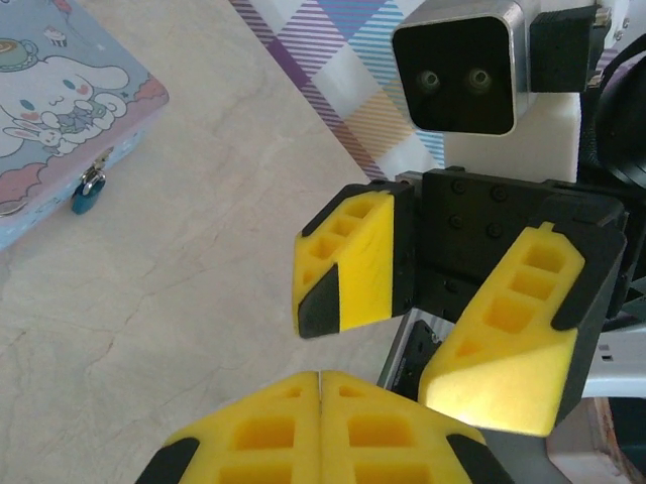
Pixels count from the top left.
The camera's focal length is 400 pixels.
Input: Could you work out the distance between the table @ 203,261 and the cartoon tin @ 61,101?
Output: 170 millimetres
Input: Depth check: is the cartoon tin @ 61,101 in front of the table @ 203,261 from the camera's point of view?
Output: yes
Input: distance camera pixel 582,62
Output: 118 millimetres
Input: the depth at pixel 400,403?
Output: 72 millimetres
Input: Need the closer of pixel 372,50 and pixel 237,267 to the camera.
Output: pixel 237,267
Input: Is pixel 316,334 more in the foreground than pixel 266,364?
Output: yes
